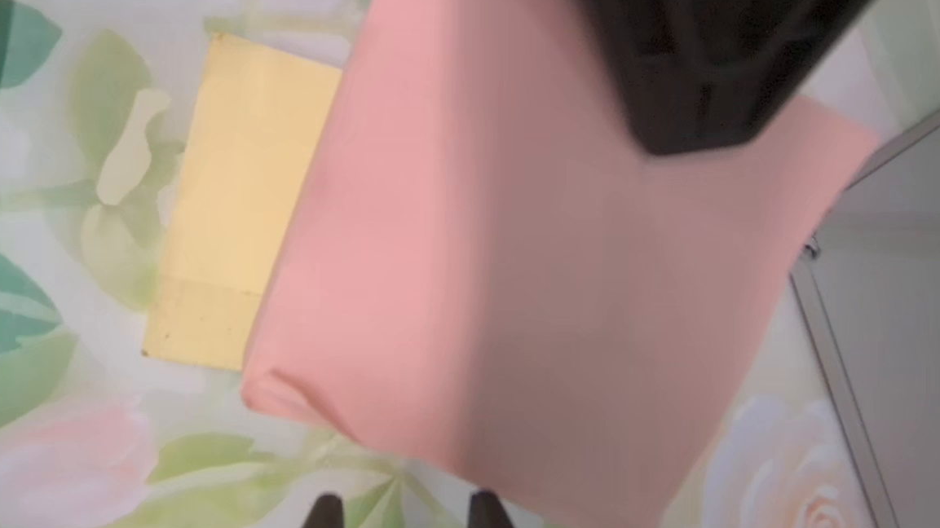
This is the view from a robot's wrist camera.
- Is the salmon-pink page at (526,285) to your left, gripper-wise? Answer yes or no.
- No
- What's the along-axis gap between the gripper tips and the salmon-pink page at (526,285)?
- 0.011 m
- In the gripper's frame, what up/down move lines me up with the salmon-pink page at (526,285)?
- 0.037 m up
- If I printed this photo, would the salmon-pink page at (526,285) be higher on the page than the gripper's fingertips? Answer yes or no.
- Yes
